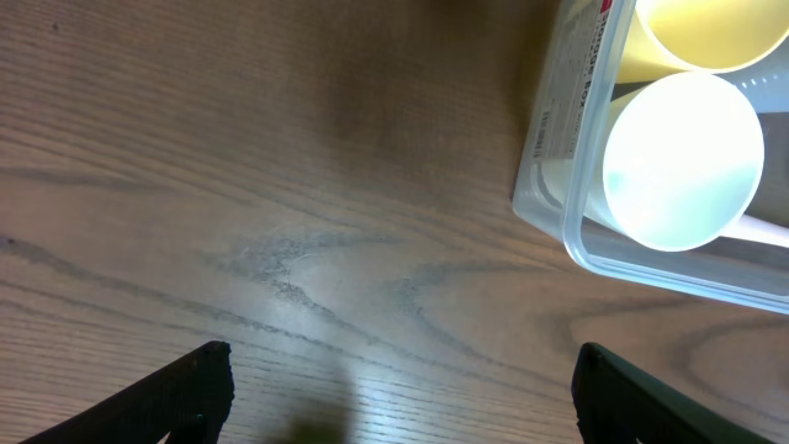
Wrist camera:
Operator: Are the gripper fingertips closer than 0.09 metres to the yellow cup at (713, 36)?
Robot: no
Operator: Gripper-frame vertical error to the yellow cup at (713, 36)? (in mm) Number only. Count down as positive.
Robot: -70
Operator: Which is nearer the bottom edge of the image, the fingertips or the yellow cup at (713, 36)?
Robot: the fingertips
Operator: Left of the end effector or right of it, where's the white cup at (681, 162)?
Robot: right
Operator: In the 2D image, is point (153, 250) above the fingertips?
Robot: yes
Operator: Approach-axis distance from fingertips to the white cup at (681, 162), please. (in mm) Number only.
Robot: 107
